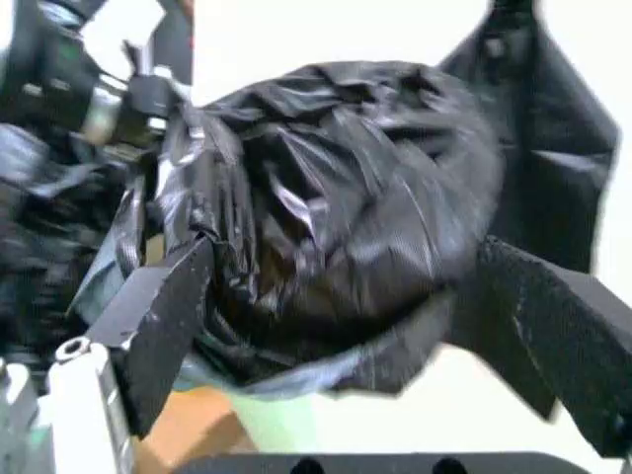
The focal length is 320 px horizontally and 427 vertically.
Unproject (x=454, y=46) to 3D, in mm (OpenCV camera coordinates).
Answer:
(204, -207, 453)

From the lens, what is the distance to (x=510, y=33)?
38.1 centimetres

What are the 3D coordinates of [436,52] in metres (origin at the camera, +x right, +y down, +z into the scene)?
(0.184, -0.208, 0.469)

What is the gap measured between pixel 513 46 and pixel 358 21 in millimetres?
244

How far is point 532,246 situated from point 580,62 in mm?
165

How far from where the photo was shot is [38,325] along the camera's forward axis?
0.574m

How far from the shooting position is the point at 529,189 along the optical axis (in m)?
0.378

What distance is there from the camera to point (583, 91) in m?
0.340

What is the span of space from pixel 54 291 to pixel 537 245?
30.76 inches

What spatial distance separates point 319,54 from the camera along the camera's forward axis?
1.888ft

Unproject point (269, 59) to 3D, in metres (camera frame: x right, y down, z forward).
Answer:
(-0.084, -0.265, 0.626)

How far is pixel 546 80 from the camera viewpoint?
14.08 inches

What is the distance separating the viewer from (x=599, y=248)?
336 mm

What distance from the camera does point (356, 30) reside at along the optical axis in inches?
20.97

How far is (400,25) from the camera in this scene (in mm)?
493
